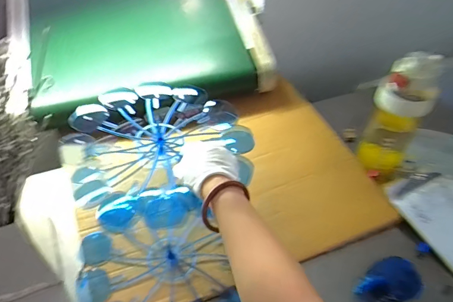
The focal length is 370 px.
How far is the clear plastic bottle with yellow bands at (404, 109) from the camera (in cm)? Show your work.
Edges: (437, 54), (370, 177)
Real size ≈ 26.7 cm
Size in the image = √((437 − 370)² + (177 − 54)²) = 140 px
Depth = focal length × real size ÷ size in the image = 370 × 26.7 ÷ 140 = 70.6 cm
